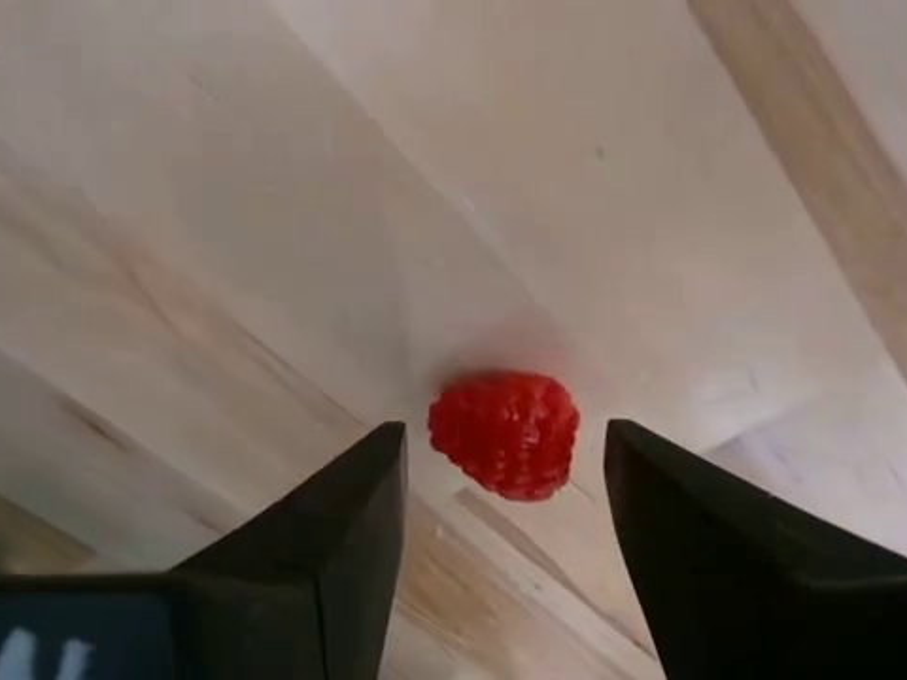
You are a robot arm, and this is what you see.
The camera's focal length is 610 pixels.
Operator: how far to strafe and how far to raise or lower to aim at the red raspberry at pixel (505, 414)
Robot: The alignment correction needed for the red raspberry at pixel (505, 414) in the gripper's own frame is 0.2 cm left and 0.5 cm up.
